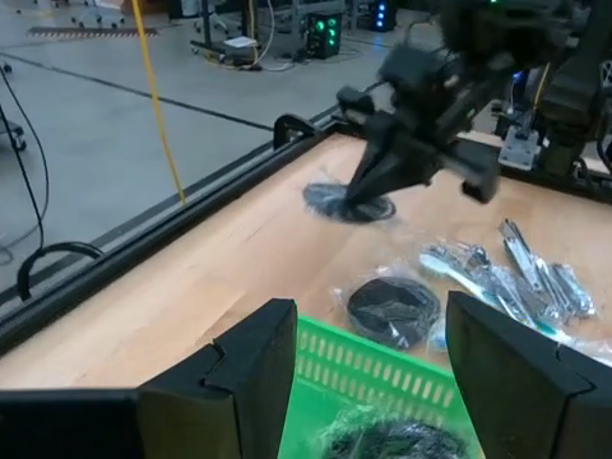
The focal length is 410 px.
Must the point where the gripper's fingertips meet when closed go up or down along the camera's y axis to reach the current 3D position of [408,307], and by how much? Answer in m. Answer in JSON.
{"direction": "down", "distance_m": 0.050}

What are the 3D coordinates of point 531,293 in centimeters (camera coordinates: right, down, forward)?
(21.9, 6.3, 38.7)

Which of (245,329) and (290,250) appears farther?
(290,250)

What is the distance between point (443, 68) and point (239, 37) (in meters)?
4.784

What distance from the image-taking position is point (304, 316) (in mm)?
292

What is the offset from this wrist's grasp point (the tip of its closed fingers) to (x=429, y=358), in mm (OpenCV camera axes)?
(85, 87, 226)

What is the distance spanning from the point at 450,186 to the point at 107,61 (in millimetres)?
4536

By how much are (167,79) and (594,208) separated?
3.953m

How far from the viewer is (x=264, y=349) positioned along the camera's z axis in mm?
73

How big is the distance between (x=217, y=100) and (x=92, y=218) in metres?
1.809

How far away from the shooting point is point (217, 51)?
444.5 cm

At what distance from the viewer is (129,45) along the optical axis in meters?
4.864

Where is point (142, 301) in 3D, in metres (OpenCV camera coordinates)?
(-0.146, 0.065, 0.378)

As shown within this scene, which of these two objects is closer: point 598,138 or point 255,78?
point 598,138

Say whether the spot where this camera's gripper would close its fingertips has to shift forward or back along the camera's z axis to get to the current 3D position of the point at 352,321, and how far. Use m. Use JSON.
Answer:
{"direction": "forward", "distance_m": 0.253}

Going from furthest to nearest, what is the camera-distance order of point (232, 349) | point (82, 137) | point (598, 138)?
point (82, 137), point (598, 138), point (232, 349)

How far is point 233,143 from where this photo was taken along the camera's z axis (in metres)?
2.792

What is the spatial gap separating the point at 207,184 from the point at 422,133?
6.787 feet

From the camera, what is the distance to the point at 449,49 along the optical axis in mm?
353

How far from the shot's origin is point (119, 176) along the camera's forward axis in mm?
2364

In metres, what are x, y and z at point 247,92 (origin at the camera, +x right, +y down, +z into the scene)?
(-0.506, -1.207, 3.686)

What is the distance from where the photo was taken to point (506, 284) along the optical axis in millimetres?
390

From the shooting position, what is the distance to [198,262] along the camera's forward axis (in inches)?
16.80

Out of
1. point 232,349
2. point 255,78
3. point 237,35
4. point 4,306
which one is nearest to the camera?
point 232,349

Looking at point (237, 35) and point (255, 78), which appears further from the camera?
point (237, 35)

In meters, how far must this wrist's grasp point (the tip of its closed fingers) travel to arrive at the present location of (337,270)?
0.316

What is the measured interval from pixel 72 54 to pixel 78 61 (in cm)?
31.2
